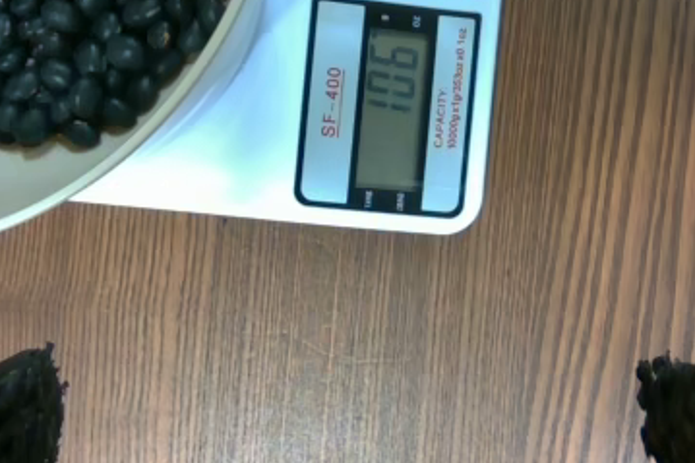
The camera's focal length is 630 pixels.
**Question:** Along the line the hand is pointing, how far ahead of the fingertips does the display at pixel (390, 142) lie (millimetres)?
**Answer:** 116 millimetres

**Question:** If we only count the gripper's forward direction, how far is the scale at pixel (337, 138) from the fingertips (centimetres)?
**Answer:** 11.5 centimetres

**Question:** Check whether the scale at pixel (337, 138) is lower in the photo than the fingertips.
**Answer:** no

